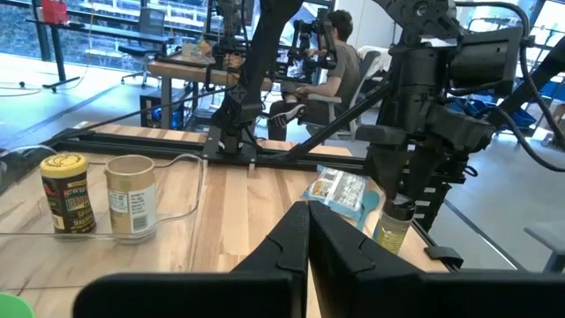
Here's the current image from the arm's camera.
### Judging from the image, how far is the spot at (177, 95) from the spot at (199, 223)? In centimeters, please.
Approximately 201.8 cm.

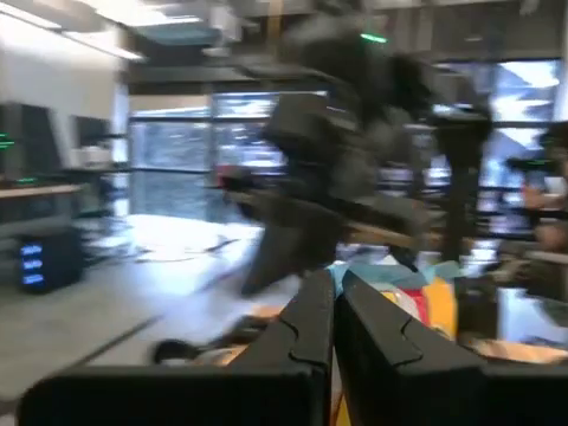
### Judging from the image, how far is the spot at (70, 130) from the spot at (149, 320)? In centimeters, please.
Approximately 247.8 cm.

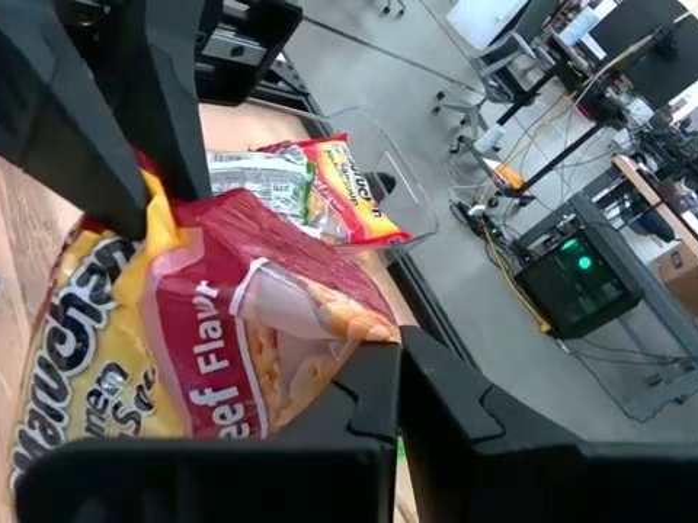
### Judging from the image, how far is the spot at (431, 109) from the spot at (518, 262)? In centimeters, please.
Approximately 157.8 cm.

